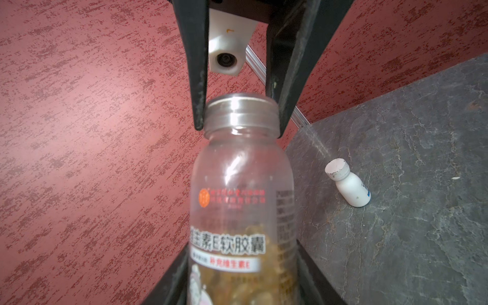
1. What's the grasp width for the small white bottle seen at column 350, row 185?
3.4 cm
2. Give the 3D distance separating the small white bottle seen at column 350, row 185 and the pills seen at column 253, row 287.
25.2 cm
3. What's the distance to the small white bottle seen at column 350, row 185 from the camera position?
25.6 cm
